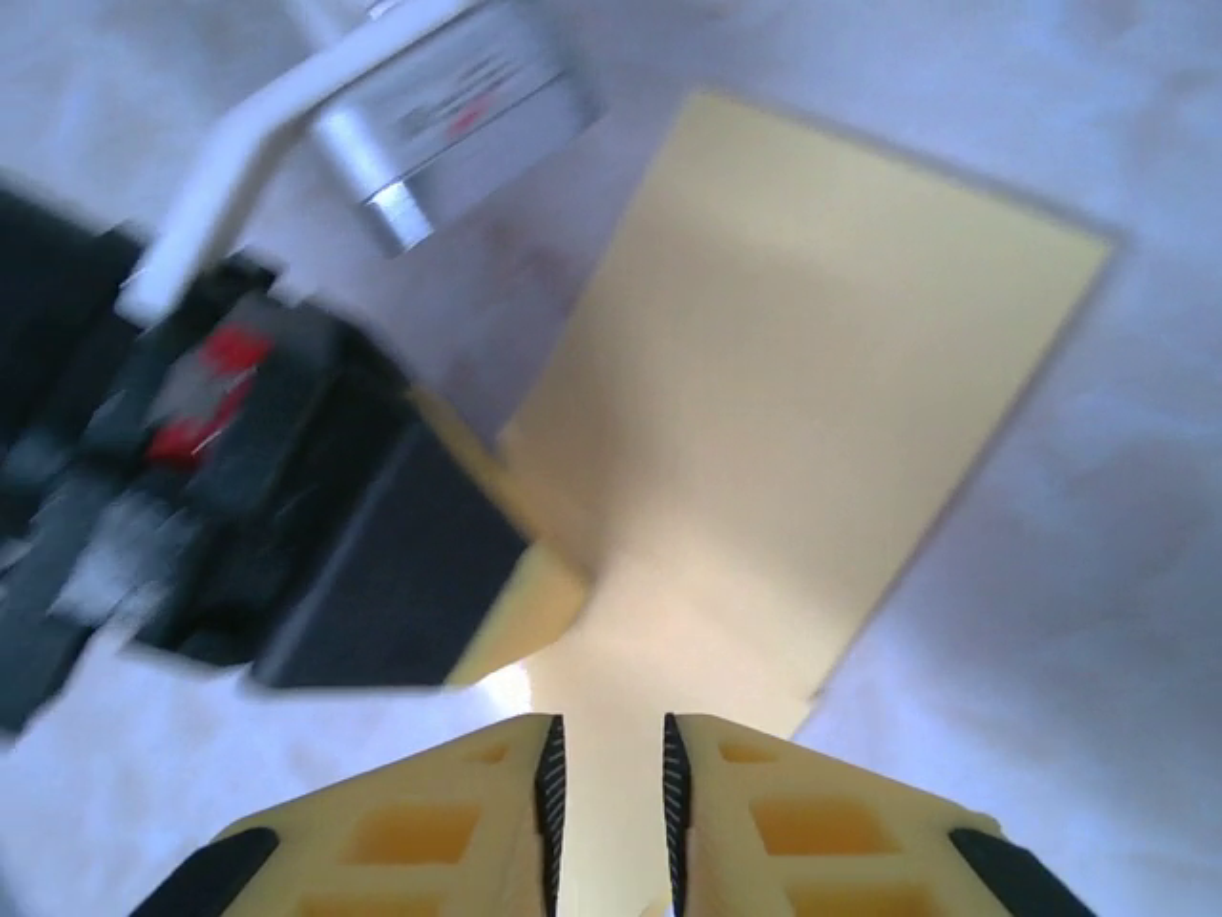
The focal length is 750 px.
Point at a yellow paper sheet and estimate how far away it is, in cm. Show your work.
Position in the image: (808, 329)
Edges: (539, 385), (874, 605)
Size in pixels = √((874 - 539)² + (605 - 385)²) = 401 px
Real size ≈ 9.5 cm
Depth = focal length · real size / size in pixels = 750 · 9.5 / 401 = 17.8 cm
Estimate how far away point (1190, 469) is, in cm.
13.5
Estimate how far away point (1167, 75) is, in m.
0.142
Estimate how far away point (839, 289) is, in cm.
16.4
